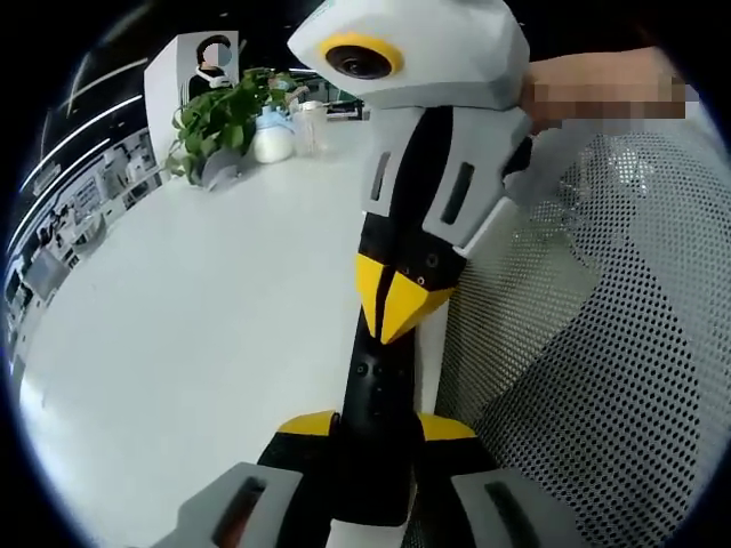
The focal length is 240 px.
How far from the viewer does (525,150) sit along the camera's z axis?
7.4cm

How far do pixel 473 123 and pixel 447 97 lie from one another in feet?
0.05

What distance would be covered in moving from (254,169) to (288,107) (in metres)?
0.18

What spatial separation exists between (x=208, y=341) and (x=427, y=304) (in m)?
0.17

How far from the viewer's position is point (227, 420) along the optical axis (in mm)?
118

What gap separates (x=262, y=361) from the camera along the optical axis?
15.1 centimetres

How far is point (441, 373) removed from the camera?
14.6 cm

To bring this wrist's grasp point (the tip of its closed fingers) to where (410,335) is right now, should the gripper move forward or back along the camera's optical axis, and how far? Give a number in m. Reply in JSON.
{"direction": "forward", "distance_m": 0.038}

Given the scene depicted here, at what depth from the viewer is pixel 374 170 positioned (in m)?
0.12

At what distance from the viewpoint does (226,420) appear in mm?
118

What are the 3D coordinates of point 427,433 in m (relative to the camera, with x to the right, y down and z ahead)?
(0.021, 0.058, 0.086)

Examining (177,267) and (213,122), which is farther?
(213,122)

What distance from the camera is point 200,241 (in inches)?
10.51

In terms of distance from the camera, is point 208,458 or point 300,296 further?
point 300,296

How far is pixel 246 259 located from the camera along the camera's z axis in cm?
23.2

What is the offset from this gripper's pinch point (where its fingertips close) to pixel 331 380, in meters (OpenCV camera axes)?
(-0.026, 0.005, 0.019)

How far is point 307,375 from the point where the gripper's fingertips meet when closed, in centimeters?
4.8

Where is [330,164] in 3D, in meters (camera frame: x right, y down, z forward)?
(-0.101, -0.273, 0.458)

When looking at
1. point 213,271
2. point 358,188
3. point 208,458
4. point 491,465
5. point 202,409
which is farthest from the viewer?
point 358,188

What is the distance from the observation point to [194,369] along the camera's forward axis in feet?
0.46

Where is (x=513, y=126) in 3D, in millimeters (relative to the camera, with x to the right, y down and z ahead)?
(48, -60, 61)

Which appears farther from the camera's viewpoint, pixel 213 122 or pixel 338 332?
pixel 213 122

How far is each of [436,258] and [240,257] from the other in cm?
22.3

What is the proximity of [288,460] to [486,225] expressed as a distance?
11.5cm

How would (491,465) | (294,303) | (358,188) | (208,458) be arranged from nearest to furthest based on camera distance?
(491,465) < (208,458) < (294,303) < (358,188)

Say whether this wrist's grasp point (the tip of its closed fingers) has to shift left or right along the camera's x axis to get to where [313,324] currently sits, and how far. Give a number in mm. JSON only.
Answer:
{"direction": "left", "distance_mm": 45}

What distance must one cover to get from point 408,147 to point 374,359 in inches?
4.42
